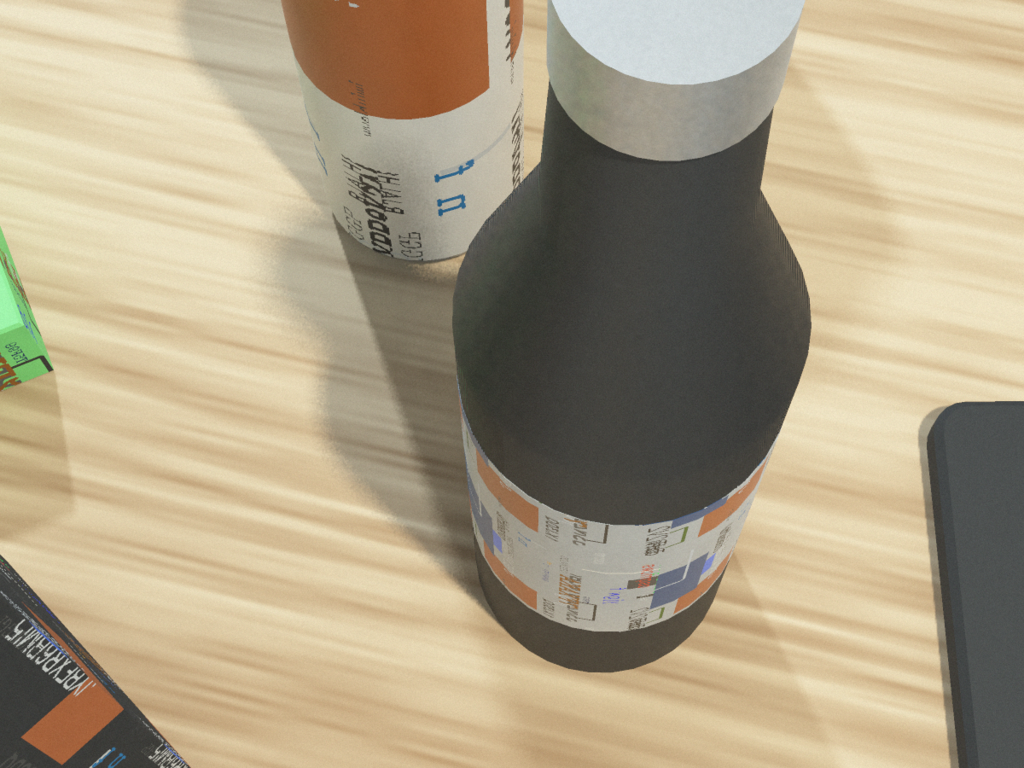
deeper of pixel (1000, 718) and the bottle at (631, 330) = Pixel (1000, 718).
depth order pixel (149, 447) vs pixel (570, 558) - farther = Pixel (149, 447).
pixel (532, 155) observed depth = 17.7 in.
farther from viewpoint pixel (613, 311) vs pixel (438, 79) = Pixel (438, 79).
